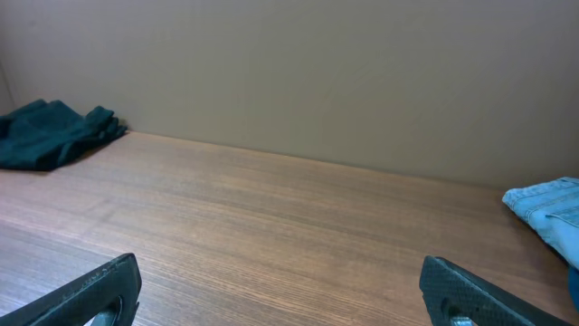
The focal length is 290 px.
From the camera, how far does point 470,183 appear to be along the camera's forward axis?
572 millimetres

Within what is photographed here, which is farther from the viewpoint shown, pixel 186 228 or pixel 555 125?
pixel 555 125

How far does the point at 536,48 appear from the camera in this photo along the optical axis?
45.1 centimetres

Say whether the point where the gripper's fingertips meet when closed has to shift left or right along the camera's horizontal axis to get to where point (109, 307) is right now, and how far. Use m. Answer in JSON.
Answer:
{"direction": "left", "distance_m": 0.048}

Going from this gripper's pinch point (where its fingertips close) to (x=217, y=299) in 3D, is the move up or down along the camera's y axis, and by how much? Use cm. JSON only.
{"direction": "down", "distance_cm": 11.0}

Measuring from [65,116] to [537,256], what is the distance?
986mm

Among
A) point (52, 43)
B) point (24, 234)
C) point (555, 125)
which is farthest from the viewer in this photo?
point (52, 43)

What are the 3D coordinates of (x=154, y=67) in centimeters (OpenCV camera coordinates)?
(-30.0, -21.4, 66.2)

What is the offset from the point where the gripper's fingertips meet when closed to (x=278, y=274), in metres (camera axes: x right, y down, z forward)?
(-0.010, 0.097, 0.249)

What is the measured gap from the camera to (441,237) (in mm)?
419

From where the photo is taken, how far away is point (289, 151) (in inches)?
25.90

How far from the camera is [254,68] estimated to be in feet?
1.95

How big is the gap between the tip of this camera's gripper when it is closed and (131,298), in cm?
4.8

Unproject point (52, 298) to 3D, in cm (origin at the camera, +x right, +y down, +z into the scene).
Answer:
(-5.1, 3.0, 6.3)

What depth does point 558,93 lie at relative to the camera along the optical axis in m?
0.47

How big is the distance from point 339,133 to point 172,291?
422mm

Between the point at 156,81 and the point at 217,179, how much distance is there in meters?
0.31

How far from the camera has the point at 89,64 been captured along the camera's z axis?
711mm

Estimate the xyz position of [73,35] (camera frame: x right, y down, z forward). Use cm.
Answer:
(-50.4, -29.8, 68.7)

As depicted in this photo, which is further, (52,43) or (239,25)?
(52,43)

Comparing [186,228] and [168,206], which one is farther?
[168,206]

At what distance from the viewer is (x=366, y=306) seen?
30.8cm

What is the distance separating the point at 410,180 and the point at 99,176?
0.59 m

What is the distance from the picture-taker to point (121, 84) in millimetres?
710

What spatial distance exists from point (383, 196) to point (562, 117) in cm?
31.8

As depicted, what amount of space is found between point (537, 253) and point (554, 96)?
260 millimetres

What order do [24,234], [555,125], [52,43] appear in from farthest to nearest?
[52,43], [555,125], [24,234]
